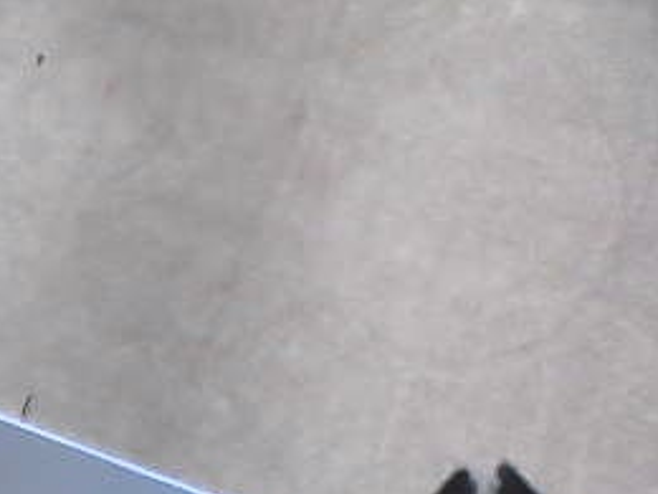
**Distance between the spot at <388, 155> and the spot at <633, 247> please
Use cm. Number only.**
10.7

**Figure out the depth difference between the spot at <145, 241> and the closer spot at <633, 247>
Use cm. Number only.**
9.2

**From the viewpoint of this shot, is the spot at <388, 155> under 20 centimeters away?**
Nope

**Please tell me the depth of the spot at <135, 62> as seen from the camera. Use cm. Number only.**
51.8

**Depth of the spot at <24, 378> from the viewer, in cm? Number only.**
50.2

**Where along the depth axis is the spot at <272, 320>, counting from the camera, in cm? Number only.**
45.8

